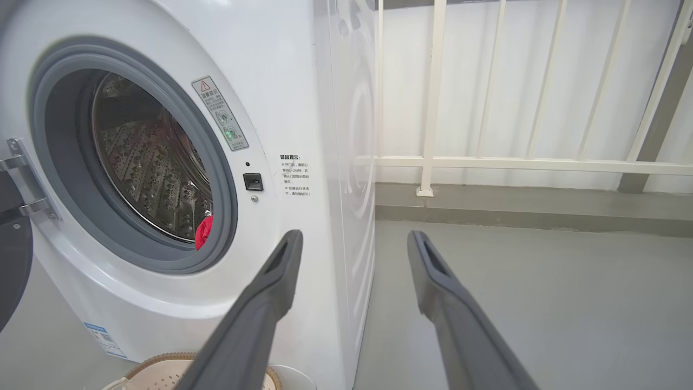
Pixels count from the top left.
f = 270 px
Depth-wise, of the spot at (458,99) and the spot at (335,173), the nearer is the spot at (335,173).
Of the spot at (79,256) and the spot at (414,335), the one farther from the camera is the spot at (414,335).
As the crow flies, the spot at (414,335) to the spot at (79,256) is 685 mm.
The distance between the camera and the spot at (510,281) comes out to 727 mm.
